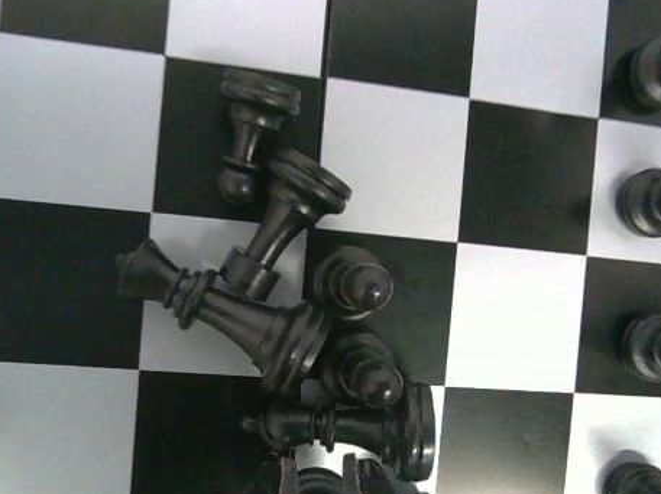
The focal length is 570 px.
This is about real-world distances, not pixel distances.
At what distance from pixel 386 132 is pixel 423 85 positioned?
0.013 meters

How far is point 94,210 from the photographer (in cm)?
11.1

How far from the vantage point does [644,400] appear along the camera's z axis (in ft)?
0.433

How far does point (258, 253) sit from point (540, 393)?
0.236 ft

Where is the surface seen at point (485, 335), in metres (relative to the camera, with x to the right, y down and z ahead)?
(0.034, 0.020, 0.125)

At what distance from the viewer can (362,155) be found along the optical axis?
0.400 ft

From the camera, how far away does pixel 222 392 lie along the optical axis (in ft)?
0.375

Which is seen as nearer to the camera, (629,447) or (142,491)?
(142,491)

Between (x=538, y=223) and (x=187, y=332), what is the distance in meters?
0.081

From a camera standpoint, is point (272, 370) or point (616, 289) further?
point (616, 289)

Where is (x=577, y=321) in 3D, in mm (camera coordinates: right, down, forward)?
(57, 17, 130)

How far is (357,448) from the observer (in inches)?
4.66

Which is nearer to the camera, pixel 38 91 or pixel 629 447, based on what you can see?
pixel 38 91

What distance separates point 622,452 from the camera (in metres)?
0.130

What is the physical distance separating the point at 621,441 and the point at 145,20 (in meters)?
0.140

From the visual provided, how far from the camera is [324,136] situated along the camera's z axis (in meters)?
0.121

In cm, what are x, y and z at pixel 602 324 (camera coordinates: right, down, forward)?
(6.3, 1.8, 13.1)

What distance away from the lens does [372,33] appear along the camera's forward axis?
12.4 cm

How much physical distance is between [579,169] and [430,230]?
0.126ft

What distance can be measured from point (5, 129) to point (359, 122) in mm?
70

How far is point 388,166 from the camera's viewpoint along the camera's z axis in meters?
0.123
